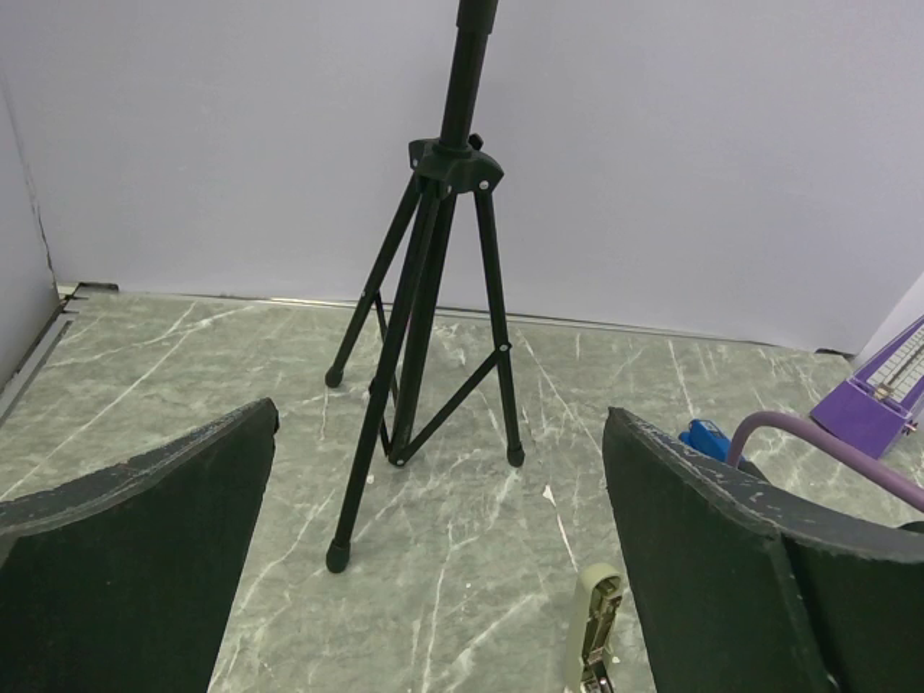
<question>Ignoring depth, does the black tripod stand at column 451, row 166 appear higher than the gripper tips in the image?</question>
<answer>yes</answer>
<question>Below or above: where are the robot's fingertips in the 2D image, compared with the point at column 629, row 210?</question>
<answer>below</answer>
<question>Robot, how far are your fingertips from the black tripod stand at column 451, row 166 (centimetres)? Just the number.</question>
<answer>25.3</answer>
